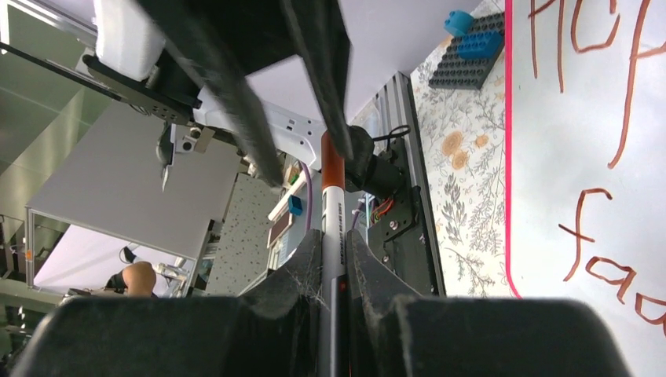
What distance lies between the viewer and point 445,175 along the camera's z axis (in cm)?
49.5

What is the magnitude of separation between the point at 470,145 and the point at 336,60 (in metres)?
0.352

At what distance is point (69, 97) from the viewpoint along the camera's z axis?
3.053 meters

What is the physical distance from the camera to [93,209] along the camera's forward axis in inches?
83.42

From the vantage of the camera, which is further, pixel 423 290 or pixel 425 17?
pixel 425 17

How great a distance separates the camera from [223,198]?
2.621m

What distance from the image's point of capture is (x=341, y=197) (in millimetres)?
153

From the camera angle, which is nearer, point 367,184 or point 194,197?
point 367,184

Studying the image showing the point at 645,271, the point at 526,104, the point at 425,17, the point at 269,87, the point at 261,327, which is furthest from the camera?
the point at 269,87

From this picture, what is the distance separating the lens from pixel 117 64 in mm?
384

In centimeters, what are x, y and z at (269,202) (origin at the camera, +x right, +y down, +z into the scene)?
(-52.8, 7.8, 269.9)

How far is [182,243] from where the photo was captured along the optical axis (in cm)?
234.1

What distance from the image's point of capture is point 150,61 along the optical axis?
38.6 centimetres

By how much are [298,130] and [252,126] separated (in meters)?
0.344

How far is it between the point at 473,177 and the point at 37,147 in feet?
14.314

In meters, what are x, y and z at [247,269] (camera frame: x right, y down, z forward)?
(-0.617, 0.534, 2.365)

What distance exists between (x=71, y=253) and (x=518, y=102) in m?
3.312
